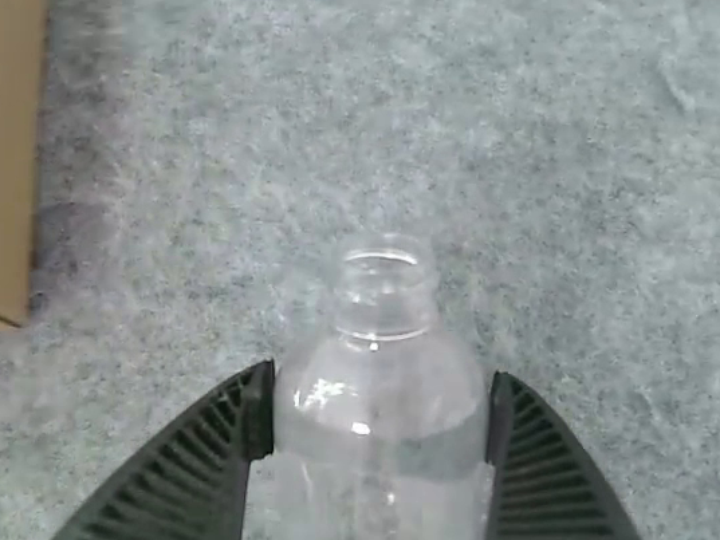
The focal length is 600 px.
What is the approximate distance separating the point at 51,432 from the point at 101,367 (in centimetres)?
2.4

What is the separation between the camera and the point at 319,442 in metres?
0.138

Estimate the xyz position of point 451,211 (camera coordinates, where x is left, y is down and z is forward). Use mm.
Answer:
(-34, -22, 226)

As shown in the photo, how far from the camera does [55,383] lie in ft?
0.629

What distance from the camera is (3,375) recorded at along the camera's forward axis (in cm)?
19.1

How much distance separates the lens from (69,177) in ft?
0.719

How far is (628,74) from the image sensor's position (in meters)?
0.256

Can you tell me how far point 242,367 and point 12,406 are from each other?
0.236 ft

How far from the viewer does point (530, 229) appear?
0.225 meters

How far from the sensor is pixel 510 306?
0.701 feet

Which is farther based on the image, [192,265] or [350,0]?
[350,0]

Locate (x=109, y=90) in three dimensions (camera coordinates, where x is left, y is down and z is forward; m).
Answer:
(0.096, -0.069, 0.234)

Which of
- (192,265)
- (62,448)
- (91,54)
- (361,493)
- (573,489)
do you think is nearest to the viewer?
(573,489)

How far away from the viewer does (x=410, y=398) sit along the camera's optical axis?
0.452ft

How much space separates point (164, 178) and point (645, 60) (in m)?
0.202

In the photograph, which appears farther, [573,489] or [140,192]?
[140,192]

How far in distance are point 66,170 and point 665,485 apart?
23.2 centimetres

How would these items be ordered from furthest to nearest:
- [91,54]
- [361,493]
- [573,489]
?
[91,54] > [361,493] > [573,489]

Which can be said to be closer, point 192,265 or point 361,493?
point 361,493

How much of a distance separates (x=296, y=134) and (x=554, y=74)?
0.359 feet

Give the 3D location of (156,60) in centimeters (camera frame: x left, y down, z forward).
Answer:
(8.0, -8.2, 24.0)

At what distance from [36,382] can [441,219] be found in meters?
0.148

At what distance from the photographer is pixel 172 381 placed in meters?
0.195
